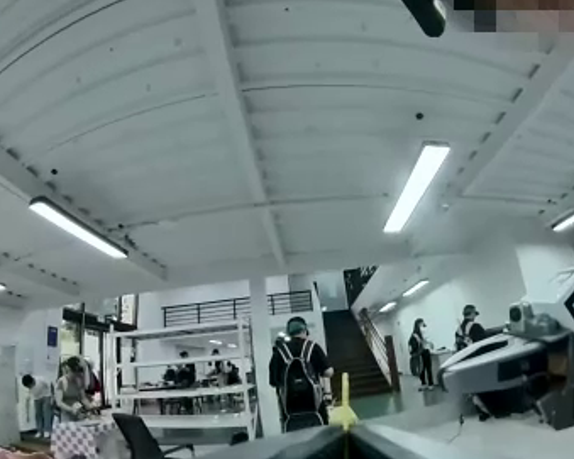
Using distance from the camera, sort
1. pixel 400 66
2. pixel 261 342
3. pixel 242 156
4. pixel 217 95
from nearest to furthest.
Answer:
pixel 400 66
pixel 217 95
pixel 242 156
pixel 261 342

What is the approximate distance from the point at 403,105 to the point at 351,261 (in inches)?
93.65

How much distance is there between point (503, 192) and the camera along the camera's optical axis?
245.3 centimetres

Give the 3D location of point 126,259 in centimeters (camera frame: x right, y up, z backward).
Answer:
(-202.0, -28.5, -309.8)

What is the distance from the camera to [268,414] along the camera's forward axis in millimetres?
2741

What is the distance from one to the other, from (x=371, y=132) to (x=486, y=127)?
3.132ft

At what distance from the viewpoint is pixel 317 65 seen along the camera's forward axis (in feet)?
4.79

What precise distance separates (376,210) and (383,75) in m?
1.64

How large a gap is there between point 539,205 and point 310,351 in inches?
141.08

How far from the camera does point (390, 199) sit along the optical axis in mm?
2677

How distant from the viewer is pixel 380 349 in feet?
13.74

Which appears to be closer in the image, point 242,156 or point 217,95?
point 217,95

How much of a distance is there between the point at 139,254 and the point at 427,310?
4823 mm

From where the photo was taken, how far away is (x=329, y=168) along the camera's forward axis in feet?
7.38

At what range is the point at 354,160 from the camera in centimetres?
216.4

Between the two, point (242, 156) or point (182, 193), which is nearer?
point (242, 156)

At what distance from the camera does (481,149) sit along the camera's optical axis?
1879 millimetres

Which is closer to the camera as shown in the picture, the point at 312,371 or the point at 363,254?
the point at 312,371

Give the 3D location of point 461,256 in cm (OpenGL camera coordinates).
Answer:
(283.9, -31.5, -362.1)

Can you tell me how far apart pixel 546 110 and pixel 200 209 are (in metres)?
3.21

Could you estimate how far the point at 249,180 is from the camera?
2.06 metres

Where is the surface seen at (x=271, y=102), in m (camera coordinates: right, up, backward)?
(-0.114, 0.812, -1.674)

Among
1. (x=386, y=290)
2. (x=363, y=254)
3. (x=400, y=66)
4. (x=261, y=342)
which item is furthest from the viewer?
(x=386, y=290)
